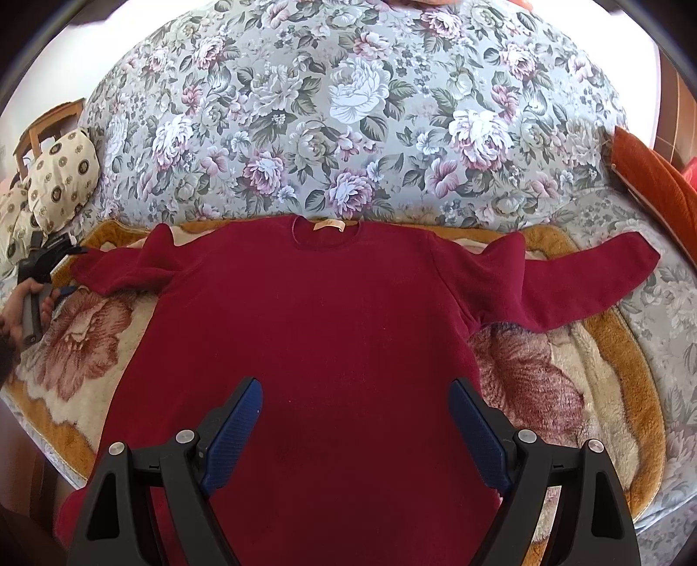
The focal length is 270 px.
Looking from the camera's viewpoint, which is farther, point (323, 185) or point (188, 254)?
point (323, 185)

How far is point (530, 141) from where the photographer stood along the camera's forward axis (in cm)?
33.4

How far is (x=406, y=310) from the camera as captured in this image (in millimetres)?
263

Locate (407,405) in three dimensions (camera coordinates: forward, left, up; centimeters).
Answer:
(19.1, -4.3, -7.4)

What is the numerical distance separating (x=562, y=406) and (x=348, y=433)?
7.95 inches

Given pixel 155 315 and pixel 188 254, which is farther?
pixel 188 254

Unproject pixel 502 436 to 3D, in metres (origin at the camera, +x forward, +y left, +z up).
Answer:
(0.070, -0.049, -0.041)

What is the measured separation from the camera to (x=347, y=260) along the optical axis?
0.33 m

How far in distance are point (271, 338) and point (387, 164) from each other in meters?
0.33

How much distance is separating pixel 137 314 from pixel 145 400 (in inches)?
5.77

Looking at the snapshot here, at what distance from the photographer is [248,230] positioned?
15.30 inches

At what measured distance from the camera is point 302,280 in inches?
12.05

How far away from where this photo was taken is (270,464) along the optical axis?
16.1cm

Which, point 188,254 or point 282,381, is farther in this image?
point 188,254

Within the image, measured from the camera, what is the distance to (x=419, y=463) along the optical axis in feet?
0.51

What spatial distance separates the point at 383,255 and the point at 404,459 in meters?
0.24

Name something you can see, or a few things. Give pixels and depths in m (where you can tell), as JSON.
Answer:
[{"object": "floral sofa", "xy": [349, 109], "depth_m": 0.362}, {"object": "orange cushion", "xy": [654, 174]}, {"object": "plush blanket", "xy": [588, 392]}, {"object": "sweater", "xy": [314, 348], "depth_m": 0.235}, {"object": "patterned cushion", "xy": [61, 183]}]

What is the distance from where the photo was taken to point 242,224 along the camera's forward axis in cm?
40.3
